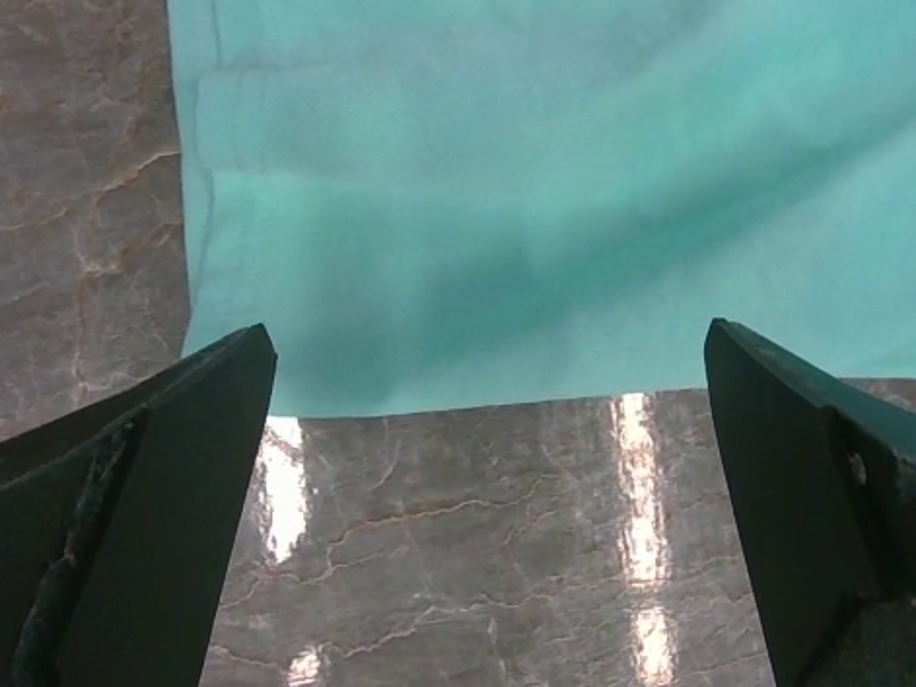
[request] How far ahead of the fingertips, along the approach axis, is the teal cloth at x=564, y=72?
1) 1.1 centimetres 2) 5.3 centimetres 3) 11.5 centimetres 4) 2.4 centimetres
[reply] 3) 11.5 centimetres
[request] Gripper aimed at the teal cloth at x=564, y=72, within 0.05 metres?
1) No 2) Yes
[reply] 2) Yes
